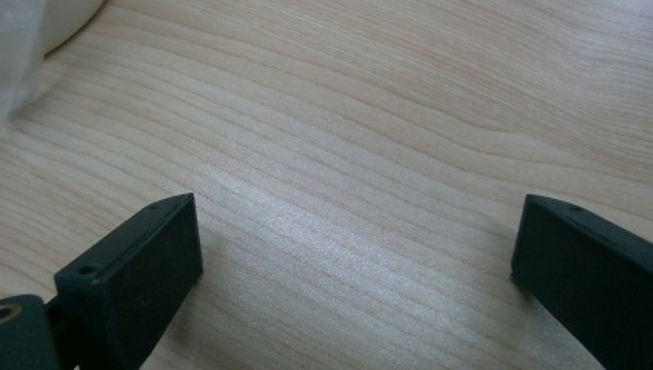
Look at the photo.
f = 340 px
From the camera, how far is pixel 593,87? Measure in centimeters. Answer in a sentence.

Seen from the camera, pixel 593,87 lies at a depth of 12.7 cm.

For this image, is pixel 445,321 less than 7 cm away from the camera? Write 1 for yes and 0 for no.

0

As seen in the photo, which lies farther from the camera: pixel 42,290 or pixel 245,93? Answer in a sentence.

Given pixel 42,290 and pixel 245,93, the farther one from the lens is pixel 245,93.

